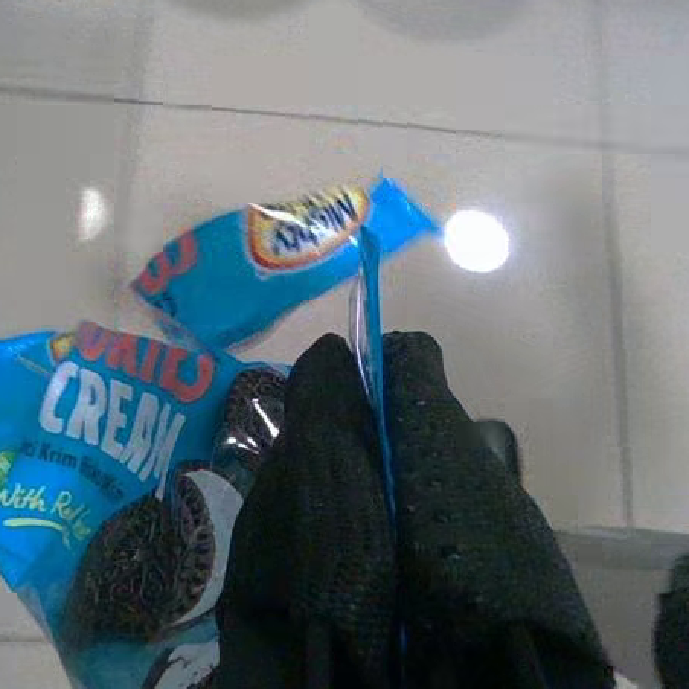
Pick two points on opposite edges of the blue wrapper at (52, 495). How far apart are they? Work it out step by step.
Actual size ≈ 7.2 cm
Edges: (48, 635), (58, 334)
Apparent size = √((58 - 48)² + (635 - 334)²) = 301 px
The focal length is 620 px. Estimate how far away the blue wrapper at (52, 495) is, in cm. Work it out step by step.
Distance = focal length × actual size / apparent size = 620 × 7.2 / 301 = 14.8 cm
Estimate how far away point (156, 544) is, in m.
0.124
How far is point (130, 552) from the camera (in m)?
0.125
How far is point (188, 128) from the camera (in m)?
0.676
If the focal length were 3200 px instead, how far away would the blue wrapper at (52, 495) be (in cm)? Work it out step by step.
Distance = focal length × actual size / apparent size = 3200 × 7.2 / 301 = 76.5 cm
